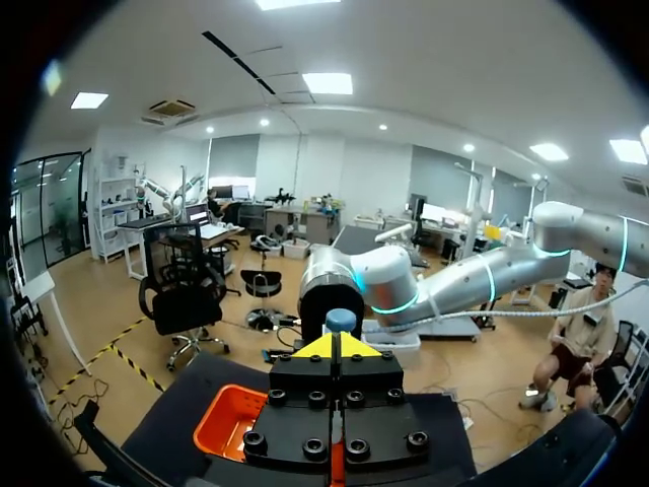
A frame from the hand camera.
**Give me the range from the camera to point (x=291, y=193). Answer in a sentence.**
The image puts point (x=291, y=193) at a depth of 492 cm.

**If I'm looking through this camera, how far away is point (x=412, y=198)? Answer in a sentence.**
Point (x=412, y=198) appears at a camera distance of 477 cm.

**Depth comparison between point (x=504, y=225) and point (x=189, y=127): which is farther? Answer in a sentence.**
Of point (x=504, y=225) and point (x=189, y=127), the more distant from the viewpoint is point (x=504, y=225).

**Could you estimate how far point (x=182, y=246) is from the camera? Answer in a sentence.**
Point (x=182, y=246) sits 119 cm from the camera.

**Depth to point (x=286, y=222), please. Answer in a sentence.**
The camera sees point (x=286, y=222) at a depth of 356 cm.

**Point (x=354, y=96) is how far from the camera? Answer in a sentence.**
Point (x=354, y=96) appears at a camera distance of 254 cm.

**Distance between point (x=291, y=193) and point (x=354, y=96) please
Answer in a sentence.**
The distance from point (x=291, y=193) to point (x=354, y=96) is 285 cm.

